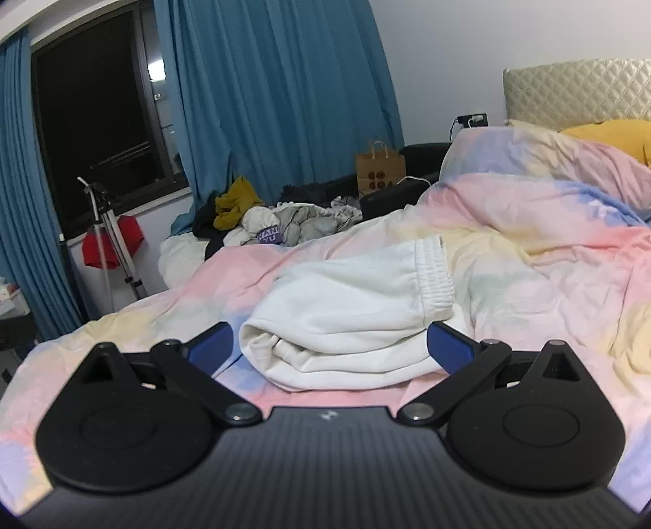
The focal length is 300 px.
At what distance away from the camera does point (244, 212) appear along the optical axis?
50.95 inches

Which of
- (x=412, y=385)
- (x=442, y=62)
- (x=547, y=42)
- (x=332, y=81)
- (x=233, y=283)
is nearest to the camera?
(x=412, y=385)

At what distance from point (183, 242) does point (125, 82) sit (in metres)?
1.209

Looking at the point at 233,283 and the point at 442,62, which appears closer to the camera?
the point at 233,283

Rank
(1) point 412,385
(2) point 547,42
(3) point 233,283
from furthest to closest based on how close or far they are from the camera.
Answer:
(2) point 547,42, (3) point 233,283, (1) point 412,385

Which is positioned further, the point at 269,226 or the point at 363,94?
the point at 363,94

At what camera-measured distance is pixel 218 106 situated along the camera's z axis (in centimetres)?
146.6

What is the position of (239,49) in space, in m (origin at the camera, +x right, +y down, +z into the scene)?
(-0.525, -1.196, 1.408)

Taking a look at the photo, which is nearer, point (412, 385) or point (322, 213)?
point (412, 385)

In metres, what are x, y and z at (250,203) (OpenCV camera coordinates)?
(-0.359, -0.234, 1.328)

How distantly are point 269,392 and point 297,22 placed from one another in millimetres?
1946

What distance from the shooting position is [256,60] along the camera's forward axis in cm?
145.0

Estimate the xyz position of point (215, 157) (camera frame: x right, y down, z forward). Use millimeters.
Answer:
(-632, -536, 1517)

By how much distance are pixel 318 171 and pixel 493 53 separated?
1.225m

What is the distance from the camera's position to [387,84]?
1776 mm

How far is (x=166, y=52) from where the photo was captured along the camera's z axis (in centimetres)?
121.7

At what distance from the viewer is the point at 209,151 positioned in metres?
1.495

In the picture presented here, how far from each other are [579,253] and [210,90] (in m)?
1.731

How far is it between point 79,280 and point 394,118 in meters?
2.303

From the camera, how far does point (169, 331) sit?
1.776 feet

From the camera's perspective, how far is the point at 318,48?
61.44 inches

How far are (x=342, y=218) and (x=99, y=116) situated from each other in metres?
1.698

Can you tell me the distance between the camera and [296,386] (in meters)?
0.352
